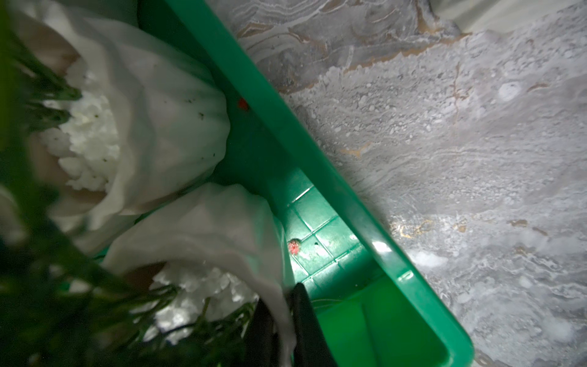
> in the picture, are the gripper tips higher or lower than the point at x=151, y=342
The gripper tips are higher in the picture.
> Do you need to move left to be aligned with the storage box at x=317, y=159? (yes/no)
No.
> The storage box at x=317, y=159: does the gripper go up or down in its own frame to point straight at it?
Move the gripper up.
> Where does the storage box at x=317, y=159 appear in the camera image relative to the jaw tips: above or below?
The storage box at x=317, y=159 appears above the jaw tips in the camera image.
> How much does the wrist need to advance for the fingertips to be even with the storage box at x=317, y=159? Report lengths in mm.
Still 17 mm.
